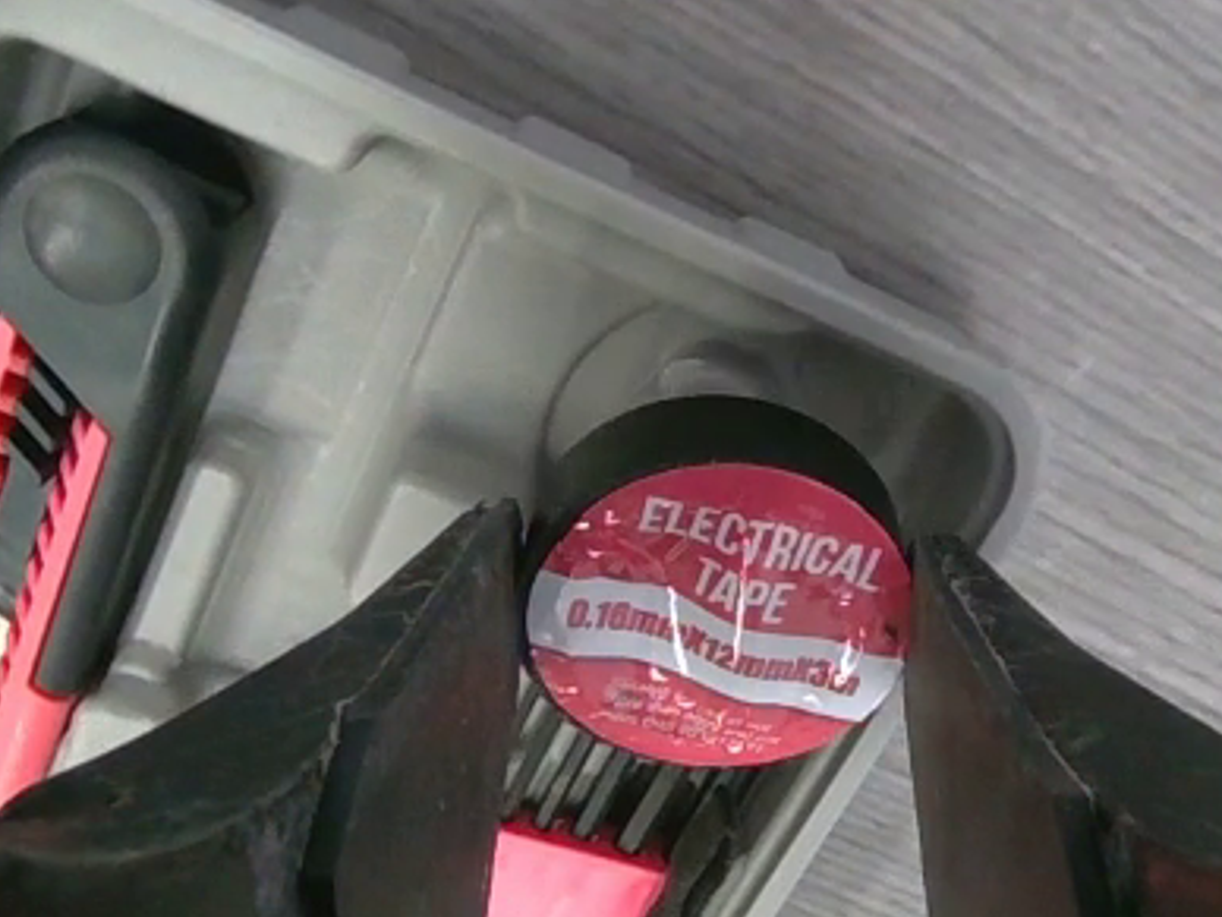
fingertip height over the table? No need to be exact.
The tips are 24 mm up.
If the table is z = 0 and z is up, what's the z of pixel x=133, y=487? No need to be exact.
It's 19 mm up.
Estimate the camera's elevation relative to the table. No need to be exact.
It's 155 mm up.
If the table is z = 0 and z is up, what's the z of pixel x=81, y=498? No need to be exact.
It's 20 mm up.
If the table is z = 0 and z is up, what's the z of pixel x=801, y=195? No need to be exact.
Its height is 0 mm.
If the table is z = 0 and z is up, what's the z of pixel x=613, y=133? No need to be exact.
It's 0 mm up.
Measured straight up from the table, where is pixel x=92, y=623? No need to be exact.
It's 18 mm up.
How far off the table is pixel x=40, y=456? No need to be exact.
It's 20 mm up.
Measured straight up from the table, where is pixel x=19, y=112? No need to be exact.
Its height is 16 mm.
